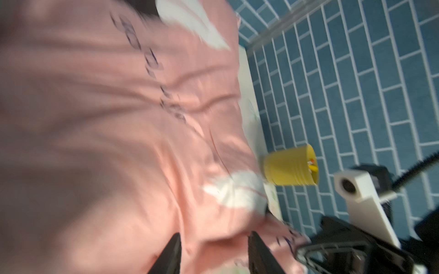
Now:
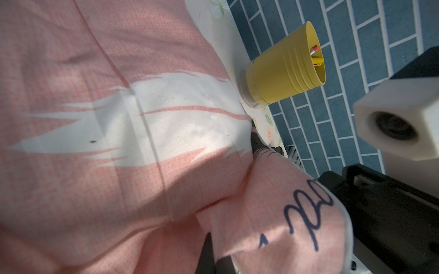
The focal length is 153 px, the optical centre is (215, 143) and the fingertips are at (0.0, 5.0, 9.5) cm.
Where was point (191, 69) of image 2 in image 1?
[247, 168]
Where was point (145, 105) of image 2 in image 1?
[234, 183]
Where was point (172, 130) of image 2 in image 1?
[240, 196]
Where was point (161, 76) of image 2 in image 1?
[238, 171]
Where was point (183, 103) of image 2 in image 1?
[245, 185]
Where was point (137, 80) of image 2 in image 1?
[232, 172]
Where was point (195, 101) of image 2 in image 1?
[248, 185]
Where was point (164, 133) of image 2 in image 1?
[238, 197]
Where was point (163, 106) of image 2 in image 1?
[239, 185]
